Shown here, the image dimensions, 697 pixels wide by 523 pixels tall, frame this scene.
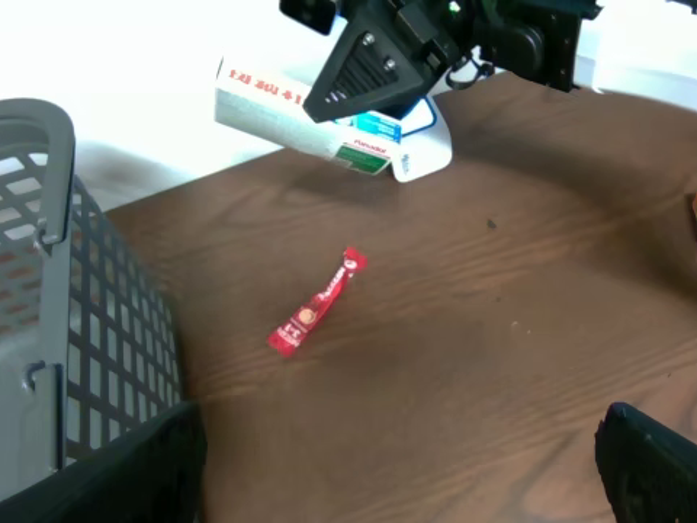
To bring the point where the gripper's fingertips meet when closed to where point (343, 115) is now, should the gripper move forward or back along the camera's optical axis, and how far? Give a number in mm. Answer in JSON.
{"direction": "forward", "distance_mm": 209}

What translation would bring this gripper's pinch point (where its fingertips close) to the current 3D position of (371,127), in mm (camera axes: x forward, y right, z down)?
(241, 8, -130)

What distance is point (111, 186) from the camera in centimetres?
70.6

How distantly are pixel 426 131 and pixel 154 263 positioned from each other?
1.322 ft

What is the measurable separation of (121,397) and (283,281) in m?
0.28

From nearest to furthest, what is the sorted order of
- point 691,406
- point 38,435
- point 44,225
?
point 38,435 → point 44,225 → point 691,406

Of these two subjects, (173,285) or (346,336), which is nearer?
(346,336)

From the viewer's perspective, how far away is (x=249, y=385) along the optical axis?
53.9 cm

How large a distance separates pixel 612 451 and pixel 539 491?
40.7 cm

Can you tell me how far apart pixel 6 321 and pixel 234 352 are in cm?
25.7

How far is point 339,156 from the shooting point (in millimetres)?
347

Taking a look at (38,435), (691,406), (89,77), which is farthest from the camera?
(89,77)

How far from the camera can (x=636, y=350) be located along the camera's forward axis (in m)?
0.48

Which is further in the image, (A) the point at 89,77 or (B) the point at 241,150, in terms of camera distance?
(B) the point at 241,150

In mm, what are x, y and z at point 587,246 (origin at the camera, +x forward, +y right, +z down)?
(555, 295, -19)

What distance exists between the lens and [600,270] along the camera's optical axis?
53.4cm

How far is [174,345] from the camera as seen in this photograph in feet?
1.82

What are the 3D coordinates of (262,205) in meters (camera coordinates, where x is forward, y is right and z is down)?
(0.682, -0.120, -0.079)

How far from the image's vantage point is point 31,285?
543 mm

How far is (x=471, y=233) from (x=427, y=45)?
1.081 ft

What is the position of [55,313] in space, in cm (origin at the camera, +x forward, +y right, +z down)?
(29.3, -17.0, 3.0)

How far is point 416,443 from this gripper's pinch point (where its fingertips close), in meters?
0.41

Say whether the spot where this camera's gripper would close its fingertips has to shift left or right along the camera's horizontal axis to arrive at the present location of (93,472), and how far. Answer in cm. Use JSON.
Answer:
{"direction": "left", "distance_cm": 4.5}

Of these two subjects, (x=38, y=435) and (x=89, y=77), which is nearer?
(x=38, y=435)

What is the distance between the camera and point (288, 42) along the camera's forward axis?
616 millimetres

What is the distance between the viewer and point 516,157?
25.66 inches

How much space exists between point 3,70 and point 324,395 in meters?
0.50
